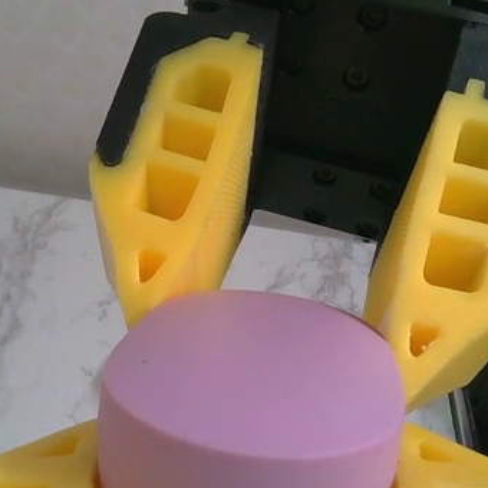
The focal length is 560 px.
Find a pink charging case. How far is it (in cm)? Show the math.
Location: (253, 409)
Edge pixels: (98, 434), (395, 466)
Size in pixels = √((395 - 98)² + (466 - 434)²) = 299 px
Actual size ≈ 3.5 cm
Distance from the camera = focal length · actual size / size in pixels = 560 · 3.5 / 299 = 6.6 cm
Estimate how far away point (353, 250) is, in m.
0.711
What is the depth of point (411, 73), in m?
0.128
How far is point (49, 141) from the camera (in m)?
0.764
